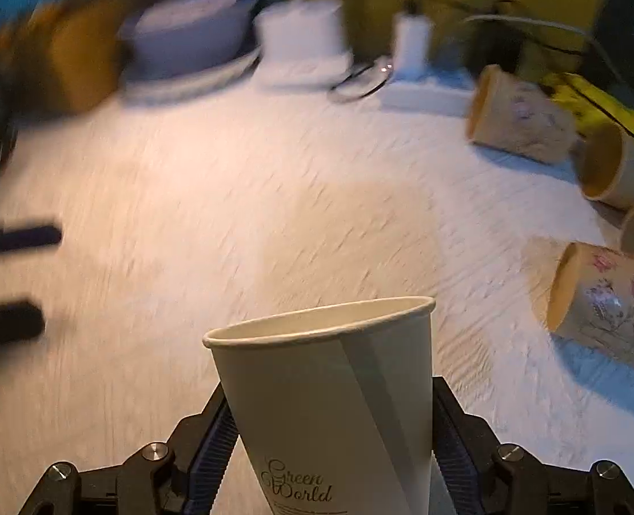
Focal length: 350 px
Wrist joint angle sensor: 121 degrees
1. Does the camera see the spot at <345, 222> from a shorter distance than the white paper cup seen at <338, 432>?
nope
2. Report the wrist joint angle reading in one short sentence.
The wrist joint angle is 121 degrees.
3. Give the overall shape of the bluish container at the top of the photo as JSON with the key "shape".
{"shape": "round"}
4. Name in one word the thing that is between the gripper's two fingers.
Cup
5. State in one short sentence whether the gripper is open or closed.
The gripper is closed around an object.
6. How do the spot at <221, 131> and the white textured counter seen at <222, 214> compare, which is closer to the camera?
the white textured counter seen at <222, 214>
